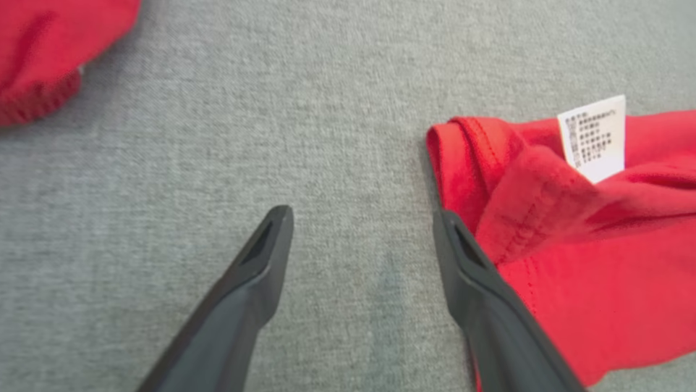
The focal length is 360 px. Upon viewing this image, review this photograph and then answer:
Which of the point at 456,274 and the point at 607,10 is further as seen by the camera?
the point at 607,10

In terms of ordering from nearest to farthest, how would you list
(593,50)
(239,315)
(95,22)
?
1. (239,315)
2. (95,22)
3. (593,50)

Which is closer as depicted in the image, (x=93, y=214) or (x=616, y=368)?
(x=93, y=214)

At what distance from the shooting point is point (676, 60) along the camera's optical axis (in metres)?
0.238

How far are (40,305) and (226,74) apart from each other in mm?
92

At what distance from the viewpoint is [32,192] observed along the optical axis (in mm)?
100

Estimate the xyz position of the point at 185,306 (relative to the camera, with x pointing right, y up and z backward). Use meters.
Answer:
(-0.048, -0.032, -0.103)

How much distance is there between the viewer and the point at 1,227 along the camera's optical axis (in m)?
0.095

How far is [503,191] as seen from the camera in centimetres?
12.9

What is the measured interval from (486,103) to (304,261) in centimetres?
11.4

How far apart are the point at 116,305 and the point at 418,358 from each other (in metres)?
0.095

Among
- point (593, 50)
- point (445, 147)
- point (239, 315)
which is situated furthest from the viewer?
point (593, 50)

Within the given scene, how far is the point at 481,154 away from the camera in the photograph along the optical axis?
13.9 centimetres

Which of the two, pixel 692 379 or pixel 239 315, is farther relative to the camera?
pixel 692 379

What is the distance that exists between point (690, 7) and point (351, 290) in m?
0.394

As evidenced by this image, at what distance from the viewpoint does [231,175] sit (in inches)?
4.67

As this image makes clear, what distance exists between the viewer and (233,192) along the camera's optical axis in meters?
0.117

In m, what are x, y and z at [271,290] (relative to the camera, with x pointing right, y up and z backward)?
(-0.019, -0.023, -0.085)

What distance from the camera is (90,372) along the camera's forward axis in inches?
3.60

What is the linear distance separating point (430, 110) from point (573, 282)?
97 millimetres

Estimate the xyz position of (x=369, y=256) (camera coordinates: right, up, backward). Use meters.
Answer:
(0.007, -0.021, -0.124)

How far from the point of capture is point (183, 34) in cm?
13.3

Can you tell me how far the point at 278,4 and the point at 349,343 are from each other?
0.453 feet
